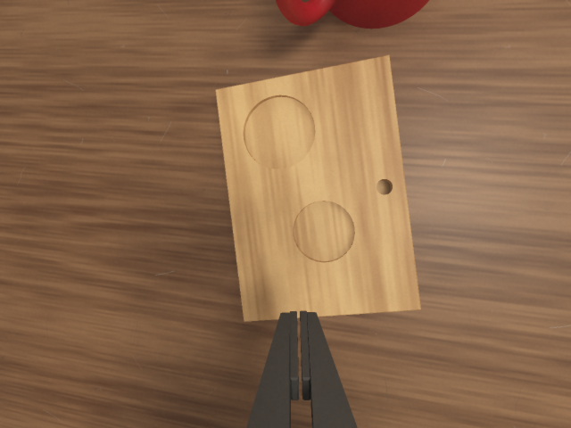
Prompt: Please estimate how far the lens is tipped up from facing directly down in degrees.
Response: 11°

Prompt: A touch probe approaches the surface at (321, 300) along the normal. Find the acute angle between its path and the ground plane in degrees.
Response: 90°

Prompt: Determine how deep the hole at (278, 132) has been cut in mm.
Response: 3 millimeters

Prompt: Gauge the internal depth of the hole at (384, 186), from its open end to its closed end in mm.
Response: 9 millimeters

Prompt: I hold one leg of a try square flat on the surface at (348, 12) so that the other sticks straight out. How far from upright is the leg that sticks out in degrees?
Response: 88°

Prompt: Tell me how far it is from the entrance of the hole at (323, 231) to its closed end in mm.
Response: 4 millimeters

